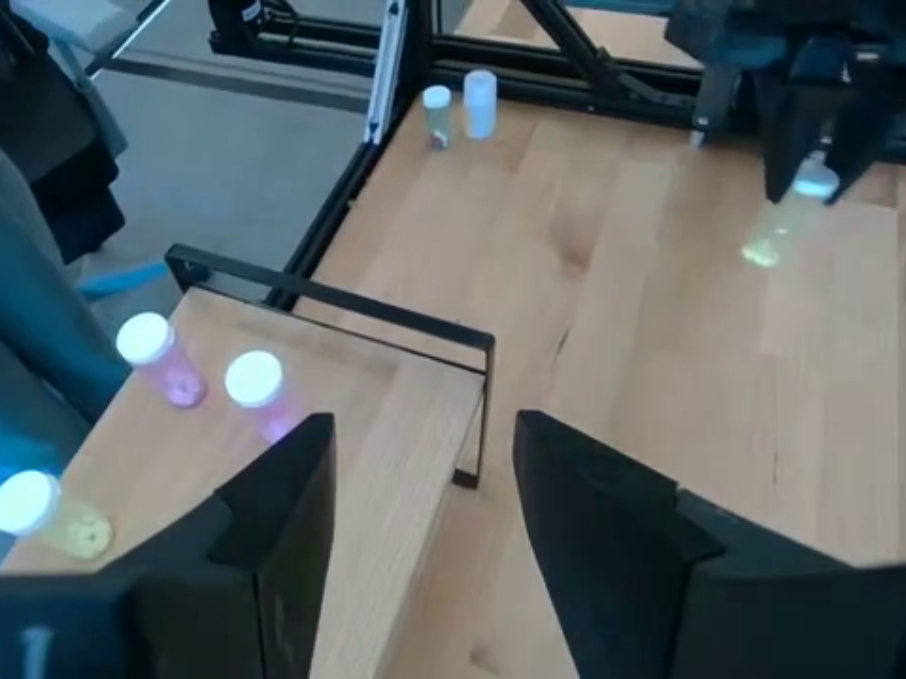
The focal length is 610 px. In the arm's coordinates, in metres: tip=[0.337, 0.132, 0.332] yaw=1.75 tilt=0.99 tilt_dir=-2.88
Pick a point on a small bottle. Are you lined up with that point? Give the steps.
Small bottle: pixel (36, 512)
Going straight down, the gripper lands at: (465, 671)
Offset right in the image ≈ -0.175 m
Offset up in the image ≈ 0.039 m
Image right, in the arm's axes = (cos(yaw), sin(yaw)) = (cos(1.75), sin(1.75)) = (-0.178, 0.984)
Image up, in the arm's axes = (-sin(yaw), cos(yaw)) = (-0.984, -0.178)
Move = offset right × image right + offset up × image up = -0.175 × (-0.178, 0.984) + 0.039 × (-0.984, -0.178) = (-0.007, -0.179) m
New position = tip + move = (0.337, 0.132) + (-0.007, -0.179) = (0.330, -0.047) m
Length of the move = √((-0.007)² + (-0.179)²) = 0.179 m
Lined up (within 0.02 m)? 0.179 ≥ 0.02, so no
